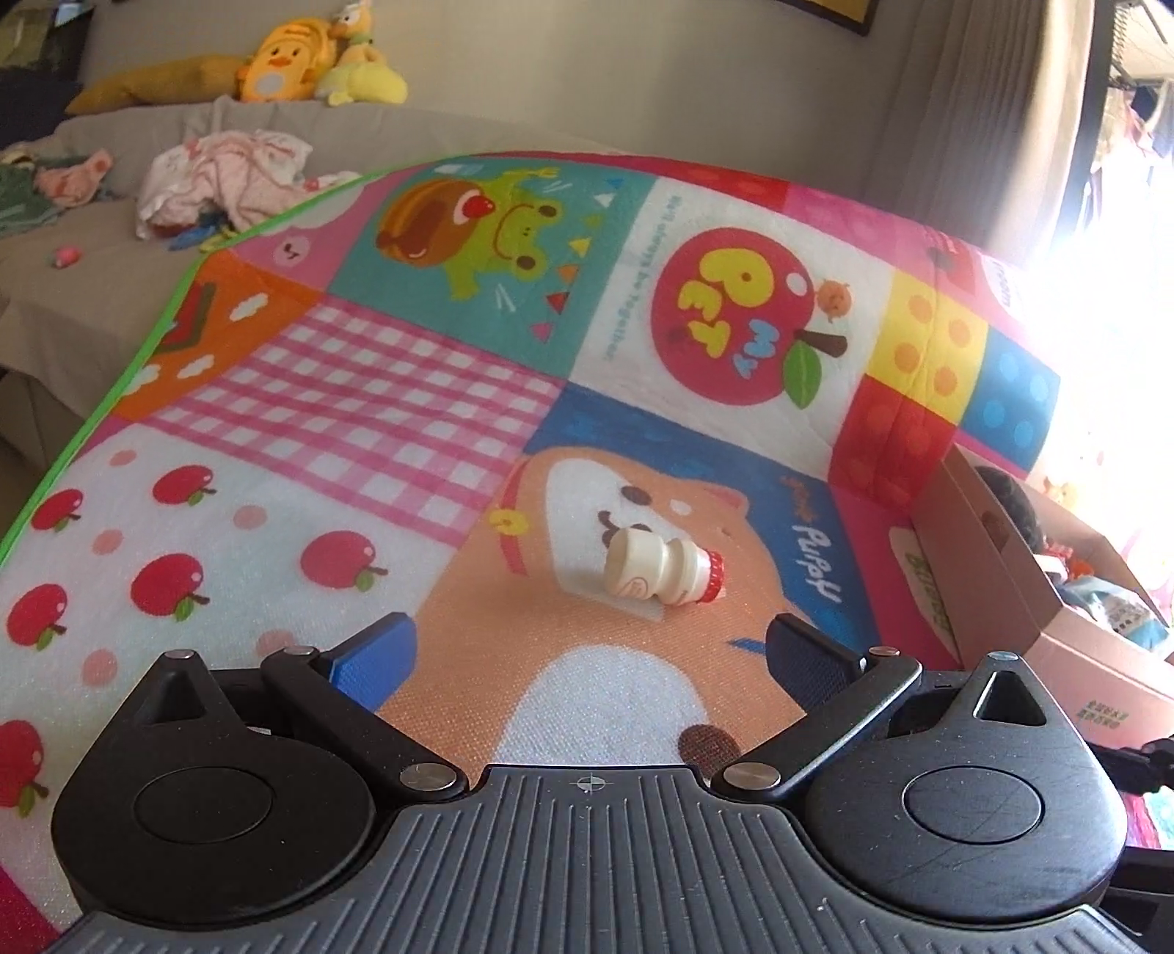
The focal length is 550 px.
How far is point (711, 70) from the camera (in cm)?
92.1
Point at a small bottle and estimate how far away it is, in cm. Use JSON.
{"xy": [642, 568], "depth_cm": 19.9}
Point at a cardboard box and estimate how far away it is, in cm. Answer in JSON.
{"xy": [996, 568], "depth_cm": 23.2}
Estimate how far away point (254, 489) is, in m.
0.20
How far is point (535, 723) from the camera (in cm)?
15.4
